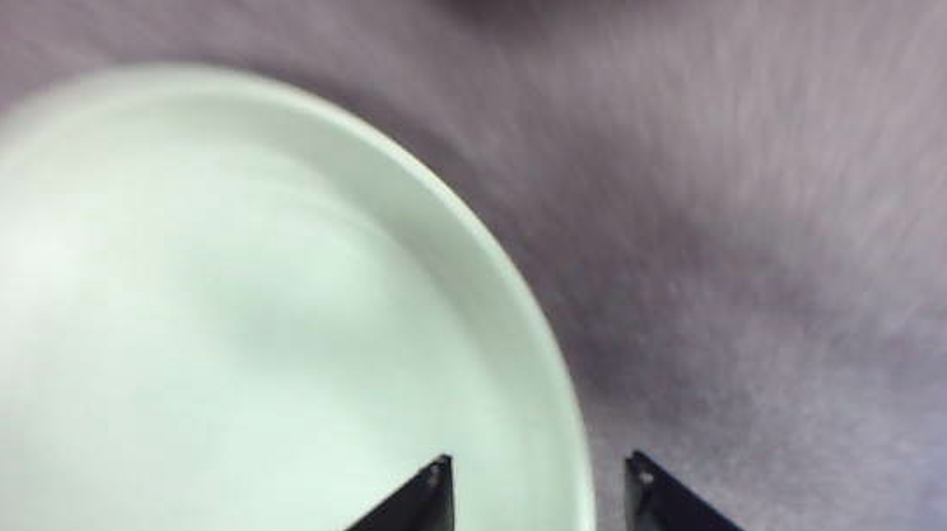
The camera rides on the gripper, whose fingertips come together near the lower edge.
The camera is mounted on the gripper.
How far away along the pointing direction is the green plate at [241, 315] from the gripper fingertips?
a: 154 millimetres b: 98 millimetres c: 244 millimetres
b
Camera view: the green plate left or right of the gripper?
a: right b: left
b
